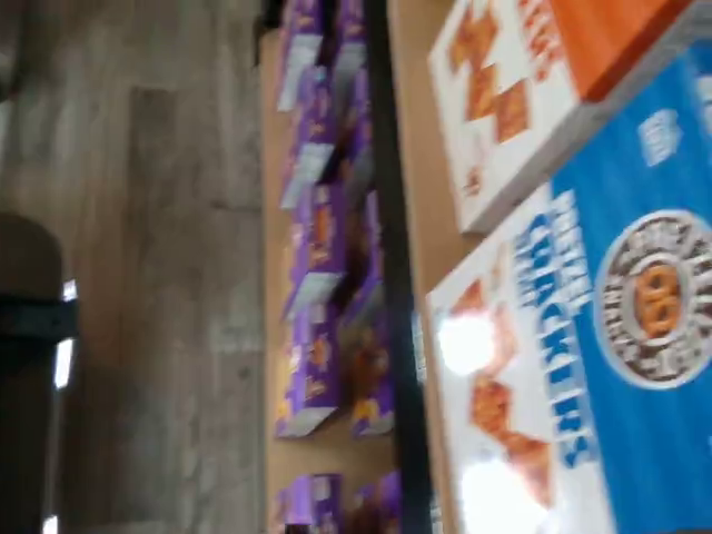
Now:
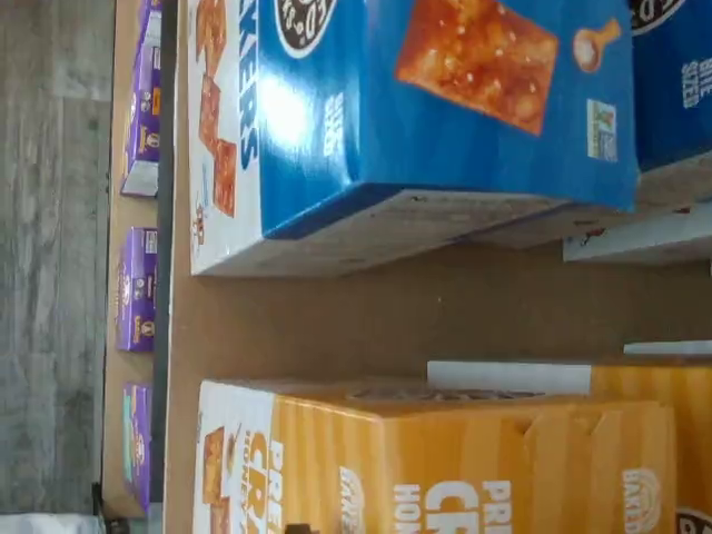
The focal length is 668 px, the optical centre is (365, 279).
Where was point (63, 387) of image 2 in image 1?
out of view
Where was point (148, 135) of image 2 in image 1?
[312, 386]
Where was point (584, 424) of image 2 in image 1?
out of view
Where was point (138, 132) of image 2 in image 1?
[303, 385]
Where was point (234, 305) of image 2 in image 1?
out of view
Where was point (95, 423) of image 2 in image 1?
out of view
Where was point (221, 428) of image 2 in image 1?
out of view
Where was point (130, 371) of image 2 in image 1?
out of view
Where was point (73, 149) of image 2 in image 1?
[228, 400]
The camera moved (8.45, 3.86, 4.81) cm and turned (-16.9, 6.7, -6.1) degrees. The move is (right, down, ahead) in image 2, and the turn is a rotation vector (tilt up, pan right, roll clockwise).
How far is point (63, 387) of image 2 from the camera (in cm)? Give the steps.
Match in image 1: out of view, so can't triangulate
Estimated depth ≈ 95.4 cm
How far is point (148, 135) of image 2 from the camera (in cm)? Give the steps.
Match in image 1: (312, 386)
Lens distortion: small
With the camera's turn undone = (312, 386) rotated by (16.9, -6.7, 6.1) degrees = (231, 177)
Parallax in x = 231 - 148 = 83 px
Pixels from centre = 231 - 365 = -134 px
Depth = (focal length · move right - pixels from centre · move ahead) / parallax = (668 · 8.45 - (-134) · 4.81) / 83 = (5644.6 - (-644.54)) / 83 = 6289.14 / 83 = 75.8 cm
